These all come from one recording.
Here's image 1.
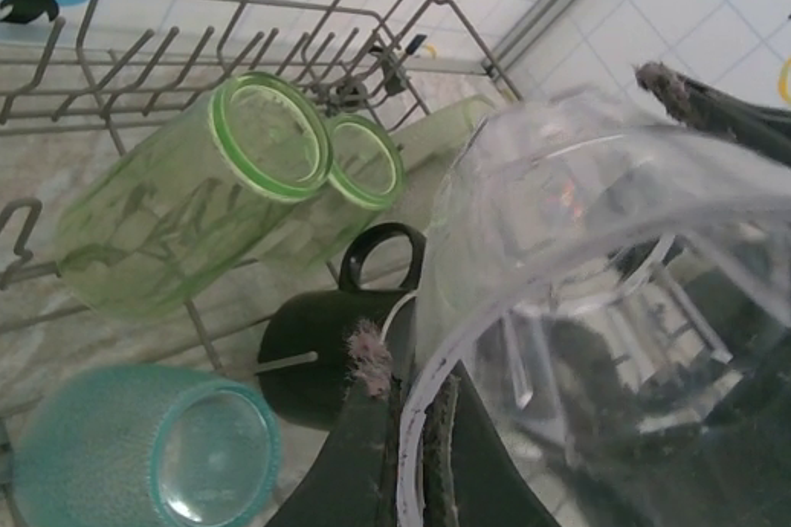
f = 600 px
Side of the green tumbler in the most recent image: left.
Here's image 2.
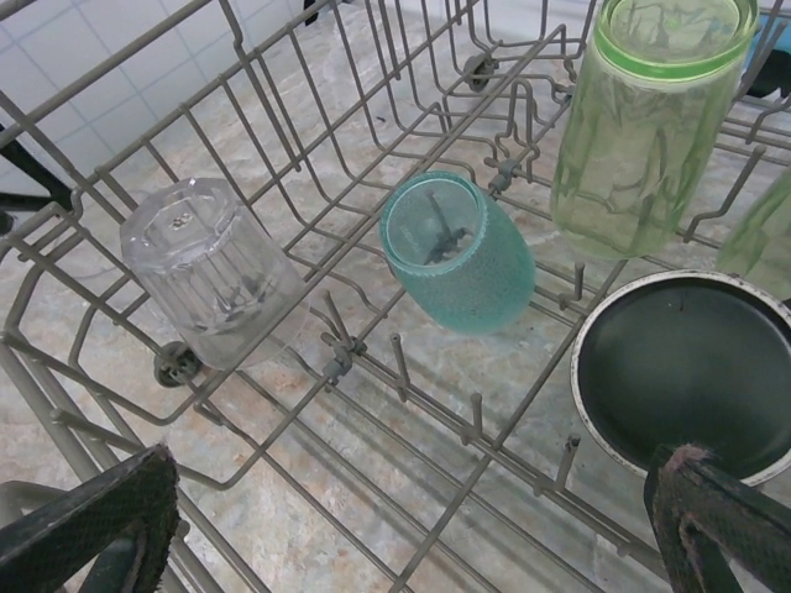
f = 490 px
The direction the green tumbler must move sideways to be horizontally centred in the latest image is left.
